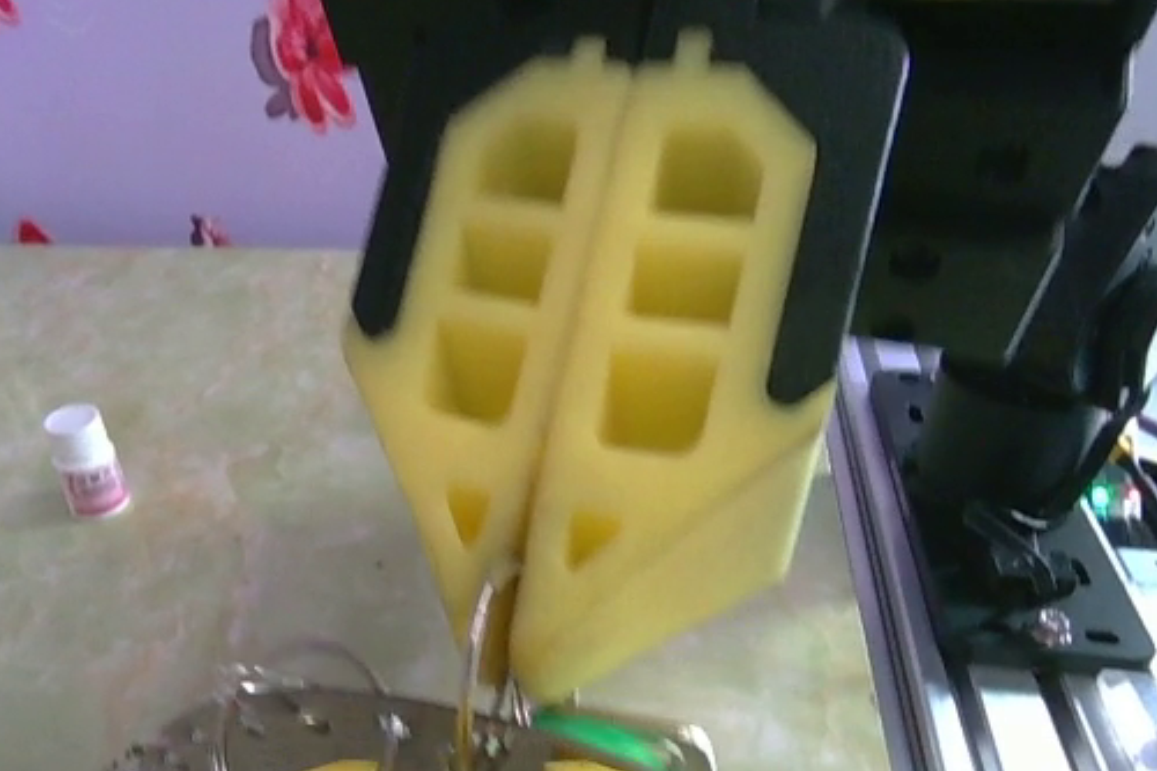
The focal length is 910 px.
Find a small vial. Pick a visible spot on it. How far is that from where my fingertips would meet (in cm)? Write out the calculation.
Where the fingertips would meet: pixel (459, 749), depth ≈ 9.5 cm
Small vial: pixel (84, 461), depth ≈ 42.2 cm
Ahead = object depth - fingertip depth = 42.2 - 9.5 = 32.7 cm
Right of the fingertips ≈ -17.1 cm
Down from the fingertips ≈ -3.1 cm
Total distance = √(ahead² + right² + down²) = √(32.7² + (-17.1)² + (-3.1)²) = 37.0 cm
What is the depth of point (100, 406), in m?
0.528
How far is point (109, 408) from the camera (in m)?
0.525
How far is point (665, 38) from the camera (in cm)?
9.5
